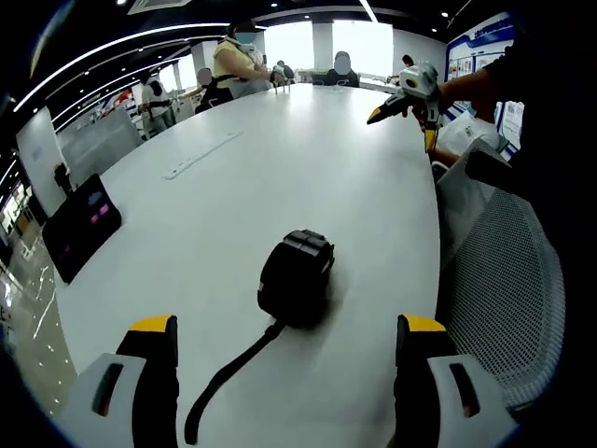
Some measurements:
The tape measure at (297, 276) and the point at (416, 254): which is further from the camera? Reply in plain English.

Checking the tape measure at (297, 276) against the point at (416, 254), the farther from the camera turns out to be the point at (416, 254).

